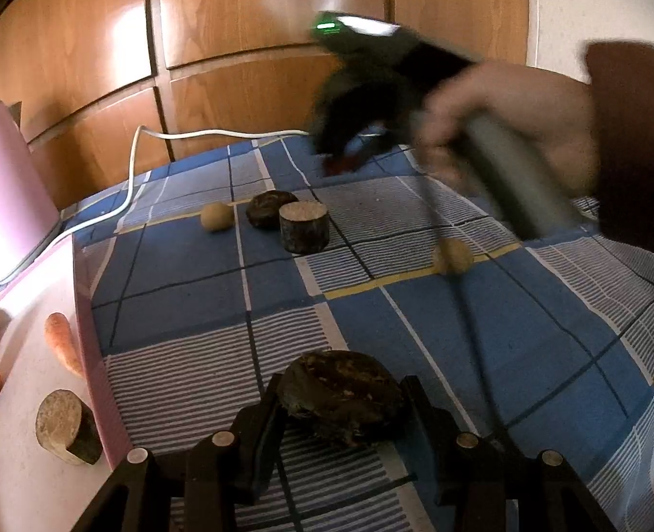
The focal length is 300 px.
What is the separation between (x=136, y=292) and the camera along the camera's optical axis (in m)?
0.184

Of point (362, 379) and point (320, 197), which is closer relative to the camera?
point (362, 379)

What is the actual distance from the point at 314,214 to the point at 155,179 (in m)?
0.310

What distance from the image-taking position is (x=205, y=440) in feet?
0.219

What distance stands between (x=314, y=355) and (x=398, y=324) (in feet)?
0.215

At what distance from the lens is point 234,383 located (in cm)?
12.8

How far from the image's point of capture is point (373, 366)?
0.322ft

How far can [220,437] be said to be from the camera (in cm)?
6.9

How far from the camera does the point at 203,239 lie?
0.233 m

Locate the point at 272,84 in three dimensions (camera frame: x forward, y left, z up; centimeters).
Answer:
(42.0, 9.3, 30.2)

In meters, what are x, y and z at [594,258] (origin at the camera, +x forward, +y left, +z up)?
(0.196, -0.251, 0.017)

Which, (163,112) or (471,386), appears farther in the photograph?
(163,112)

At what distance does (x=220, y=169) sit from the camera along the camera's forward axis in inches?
14.33

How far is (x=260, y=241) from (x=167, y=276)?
76mm

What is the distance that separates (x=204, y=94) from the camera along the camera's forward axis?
15.49 inches

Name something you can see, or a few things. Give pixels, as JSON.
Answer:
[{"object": "carrot", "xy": [62, 343]}, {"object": "pink tray", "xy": [31, 305]}]

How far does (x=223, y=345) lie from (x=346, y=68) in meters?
0.157

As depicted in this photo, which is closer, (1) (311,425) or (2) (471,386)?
(1) (311,425)
